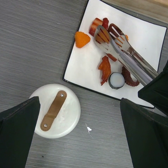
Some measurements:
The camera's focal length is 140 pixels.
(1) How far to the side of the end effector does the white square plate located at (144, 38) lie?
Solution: right by 159 mm
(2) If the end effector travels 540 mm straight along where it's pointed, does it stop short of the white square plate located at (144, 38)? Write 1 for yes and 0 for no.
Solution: 0
